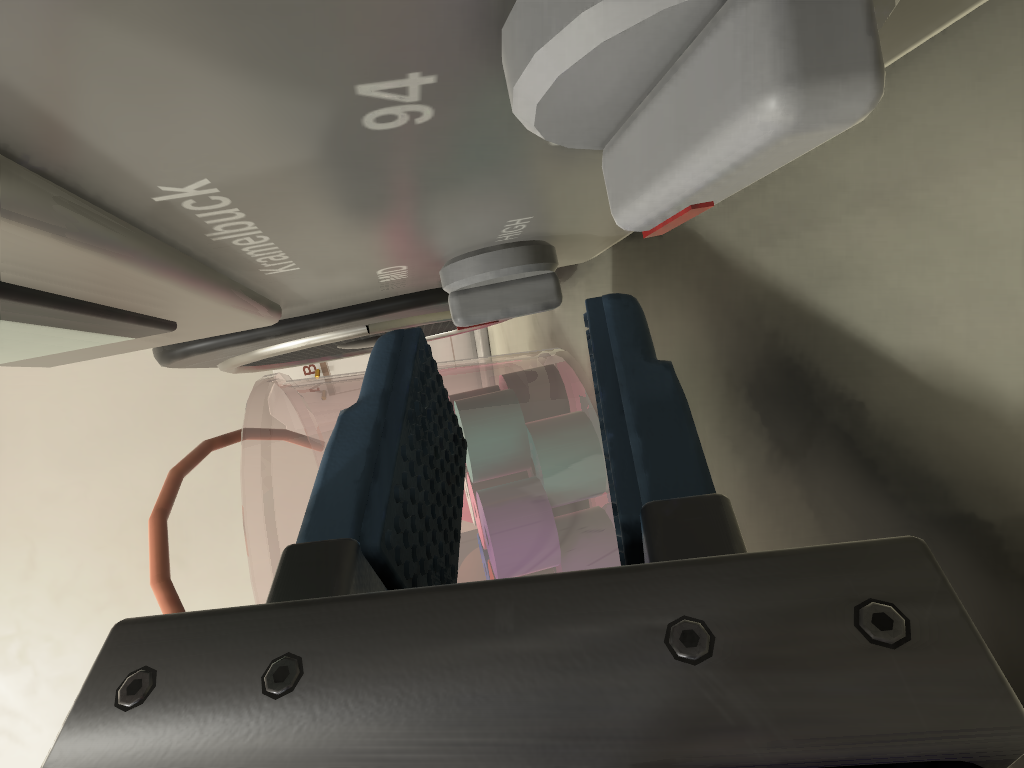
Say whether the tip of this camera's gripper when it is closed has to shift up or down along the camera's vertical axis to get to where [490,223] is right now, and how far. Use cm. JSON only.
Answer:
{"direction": "up", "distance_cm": 2.4}

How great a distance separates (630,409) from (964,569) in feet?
0.162

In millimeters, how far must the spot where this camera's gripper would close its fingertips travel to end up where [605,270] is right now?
73

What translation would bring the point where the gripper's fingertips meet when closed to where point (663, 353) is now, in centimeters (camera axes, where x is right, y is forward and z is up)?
(3.9, 2.9, 0.7)

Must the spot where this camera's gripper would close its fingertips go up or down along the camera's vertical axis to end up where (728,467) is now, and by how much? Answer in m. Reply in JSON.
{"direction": "down", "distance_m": 0.020}

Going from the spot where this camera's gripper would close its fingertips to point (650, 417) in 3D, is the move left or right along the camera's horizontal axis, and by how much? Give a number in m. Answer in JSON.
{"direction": "right", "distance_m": 0.019}

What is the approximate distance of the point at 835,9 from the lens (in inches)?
1.06

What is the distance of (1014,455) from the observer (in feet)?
0.230

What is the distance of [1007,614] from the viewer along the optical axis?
7.5cm

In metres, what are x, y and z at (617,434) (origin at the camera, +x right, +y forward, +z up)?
(0.016, 0.089, -0.008)

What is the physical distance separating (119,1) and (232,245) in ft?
0.162

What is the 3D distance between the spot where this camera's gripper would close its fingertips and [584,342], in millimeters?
101

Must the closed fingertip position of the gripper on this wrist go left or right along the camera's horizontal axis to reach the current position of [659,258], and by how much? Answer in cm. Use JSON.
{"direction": "right", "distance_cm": 3.6}

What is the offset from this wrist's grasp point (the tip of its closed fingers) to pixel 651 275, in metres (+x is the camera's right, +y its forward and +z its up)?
(0.035, 0.025, 0.028)

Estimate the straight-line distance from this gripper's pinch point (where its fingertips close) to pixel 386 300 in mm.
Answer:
45

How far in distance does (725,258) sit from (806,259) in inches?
0.96

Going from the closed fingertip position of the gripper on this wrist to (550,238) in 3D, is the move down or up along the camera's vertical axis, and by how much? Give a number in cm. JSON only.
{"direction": "up", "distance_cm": 2.8}

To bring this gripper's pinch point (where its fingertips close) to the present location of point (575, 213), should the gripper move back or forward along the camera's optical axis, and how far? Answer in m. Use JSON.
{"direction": "back", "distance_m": 0.032}

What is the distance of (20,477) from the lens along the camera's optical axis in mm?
546

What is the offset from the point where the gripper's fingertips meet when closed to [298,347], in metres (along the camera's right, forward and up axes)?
(-0.063, 0.040, 0.010)
